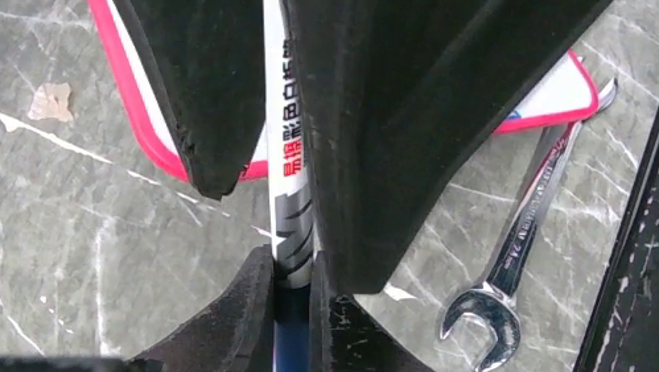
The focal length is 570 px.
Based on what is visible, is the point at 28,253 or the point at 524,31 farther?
the point at 28,253

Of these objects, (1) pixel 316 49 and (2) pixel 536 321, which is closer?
(1) pixel 316 49

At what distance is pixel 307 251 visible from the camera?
13.3cm

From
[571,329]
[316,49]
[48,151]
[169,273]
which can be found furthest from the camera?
[48,151]

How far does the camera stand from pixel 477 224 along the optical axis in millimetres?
370

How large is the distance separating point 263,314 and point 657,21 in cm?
41.9

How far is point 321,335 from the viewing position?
91 millimetres

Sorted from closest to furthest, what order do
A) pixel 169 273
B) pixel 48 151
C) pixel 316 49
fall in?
pixel 316 49
pixel 169 273
pixel 48 151

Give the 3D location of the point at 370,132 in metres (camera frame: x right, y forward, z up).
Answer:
(0.006, 0.087, 0.008)

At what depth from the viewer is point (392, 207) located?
0.323 feet

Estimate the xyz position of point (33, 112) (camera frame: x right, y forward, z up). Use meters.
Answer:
(-0.216, 0.413, 0.053)

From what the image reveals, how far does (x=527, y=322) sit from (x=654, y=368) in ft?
0.249

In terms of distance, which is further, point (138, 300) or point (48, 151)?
point (48, 151)

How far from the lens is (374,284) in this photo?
0.351 feet

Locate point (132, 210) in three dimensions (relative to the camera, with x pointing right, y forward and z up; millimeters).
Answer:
(-134, 386, -17)

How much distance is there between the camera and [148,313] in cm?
36.2

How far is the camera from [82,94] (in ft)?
1.371

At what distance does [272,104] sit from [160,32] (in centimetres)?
2.6

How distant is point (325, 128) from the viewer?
3.34 inches

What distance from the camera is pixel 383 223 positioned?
99 millimetres

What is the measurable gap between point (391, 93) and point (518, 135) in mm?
326

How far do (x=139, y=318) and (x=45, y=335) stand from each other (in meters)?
0.062

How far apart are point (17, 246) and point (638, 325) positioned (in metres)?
0.403
